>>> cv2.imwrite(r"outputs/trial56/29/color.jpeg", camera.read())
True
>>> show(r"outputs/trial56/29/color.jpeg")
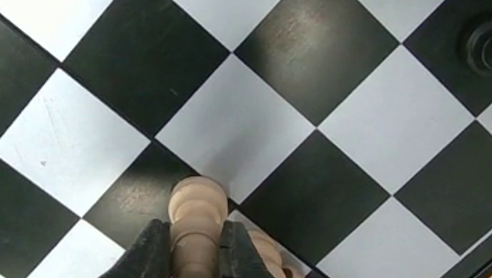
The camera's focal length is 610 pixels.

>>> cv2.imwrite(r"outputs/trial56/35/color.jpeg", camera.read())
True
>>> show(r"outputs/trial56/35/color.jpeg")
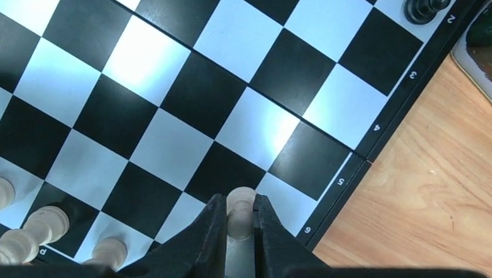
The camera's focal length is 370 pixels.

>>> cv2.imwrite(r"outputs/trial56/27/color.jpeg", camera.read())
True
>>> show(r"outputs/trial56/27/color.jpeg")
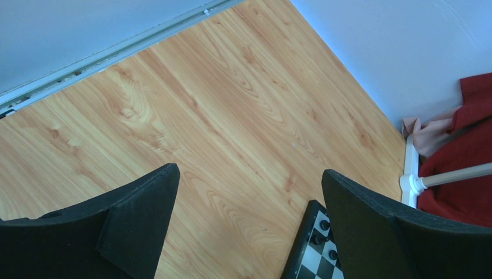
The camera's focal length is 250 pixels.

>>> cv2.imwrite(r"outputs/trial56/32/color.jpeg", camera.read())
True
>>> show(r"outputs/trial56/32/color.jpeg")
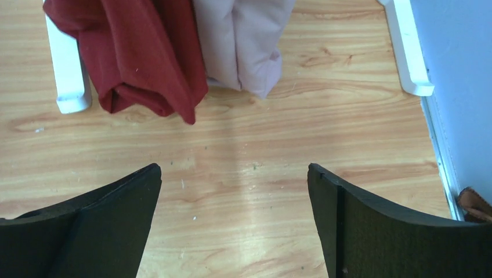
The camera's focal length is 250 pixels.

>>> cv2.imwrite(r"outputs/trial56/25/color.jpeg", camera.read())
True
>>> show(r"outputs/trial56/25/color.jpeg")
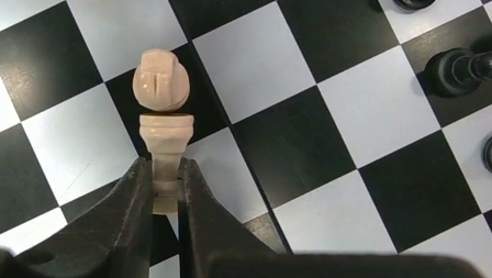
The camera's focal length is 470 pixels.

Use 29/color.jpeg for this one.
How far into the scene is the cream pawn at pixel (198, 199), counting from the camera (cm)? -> 15.7 cm
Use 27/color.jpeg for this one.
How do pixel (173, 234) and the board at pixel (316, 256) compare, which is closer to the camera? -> pixel (173, 234)
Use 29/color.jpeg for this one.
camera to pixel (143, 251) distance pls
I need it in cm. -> 11.6 cm
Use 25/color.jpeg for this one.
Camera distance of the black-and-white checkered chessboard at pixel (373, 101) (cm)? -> 16.5 cm
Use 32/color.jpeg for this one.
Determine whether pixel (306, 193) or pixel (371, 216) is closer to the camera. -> pixel (371, 216)
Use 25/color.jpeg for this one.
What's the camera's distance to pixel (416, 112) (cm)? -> 16.7 cm
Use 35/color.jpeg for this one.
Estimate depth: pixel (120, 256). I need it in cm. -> 18.5 cm
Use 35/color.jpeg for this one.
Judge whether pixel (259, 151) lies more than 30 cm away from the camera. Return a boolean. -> false
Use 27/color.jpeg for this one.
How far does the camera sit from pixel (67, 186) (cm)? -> 27.2 cm
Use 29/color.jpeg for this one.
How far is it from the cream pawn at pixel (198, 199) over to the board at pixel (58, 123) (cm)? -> 4.4 cm
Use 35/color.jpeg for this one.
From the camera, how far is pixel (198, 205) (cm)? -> 19.0 cm
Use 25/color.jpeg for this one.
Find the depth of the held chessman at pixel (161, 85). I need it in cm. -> 12.3 cm
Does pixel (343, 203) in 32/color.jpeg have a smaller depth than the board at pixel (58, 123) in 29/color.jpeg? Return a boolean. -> true
